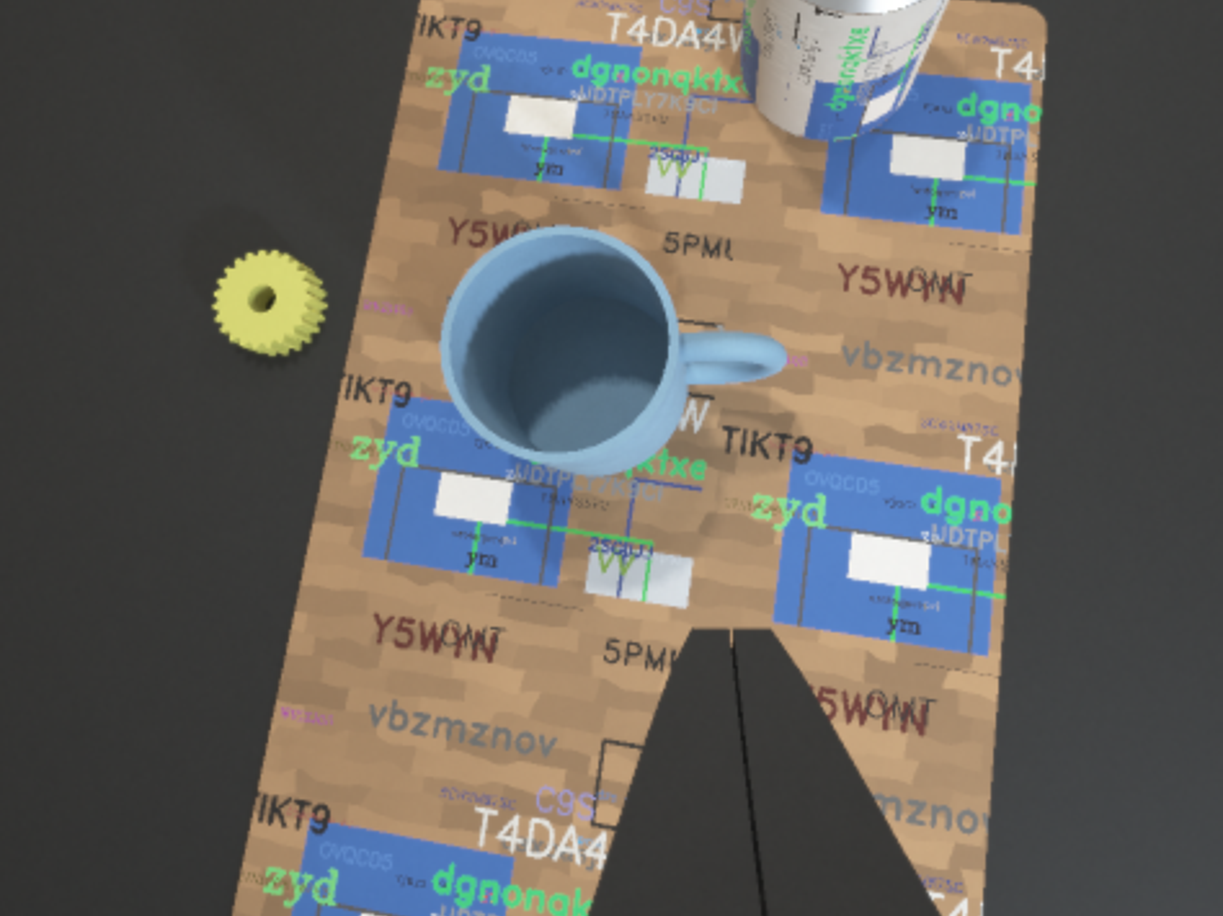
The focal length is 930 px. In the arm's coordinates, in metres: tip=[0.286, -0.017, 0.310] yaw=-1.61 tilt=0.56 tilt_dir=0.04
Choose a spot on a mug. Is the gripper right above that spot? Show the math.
Mug: pixel (581, 352)
Where the gripper would land: (723, 578)
Gap right in the image ≈ -0.057 m
Gap up in the image ≈ 0.091 m
Image right, in the arm's axes = (cos(yaw), sin(yaw)) = (cos(-1.61), sin(-1.61)) = (-0.039, -0.999)
Image up, in the arm's axes = (-sin(yaw), cos(yaw)) = (0.999, -0.039)
Move = gap right * image right + gap up * image up = -0.057 * (-0.039, -0.999) + 0.091 * (0.999, -0.039) = (0.093, 0.053) m
Goal = tip + move = (0.286, -0.017) + (0.093, 0.053) = (0.379, 0.036) m
Length of the move = sqrt(0.093^2 + 0.053^2) = 0.107 m
Lined up (within 0.02 m)? 0.107 >= 0.02, so no
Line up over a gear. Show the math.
Gear: pixel (254, 298)
Where the gripper would land: (723, 578)
Gap right in the image ≈ -0.196 m
Gap up in the image ≈ 0.115 m
Image right, in the arm's axes = (cos(yaw), sin(yaw)) = (cos(-1.61), sin(-1.61)) = (-0.039, -0.999)
Image up, in the arm's axes = (-sin(yaw), cos(yaw)) = (0.999, -0.039)
Move = gap right * image right + gap up * image up = -0.196 * (-0.039, -0.999) + 0.115 * (0.999, -0.039) = (0.123, 0.191) m
Goal = tip + move = (0.286, -0.017) + (0.123, 0.191) = (0.409, 0.174) m
Length of the move = sqrt(0.123^2 + 0.191^2) = 0.227 m
Already lined up (within 0.02 m)? 0.227 >= 0.02, so no
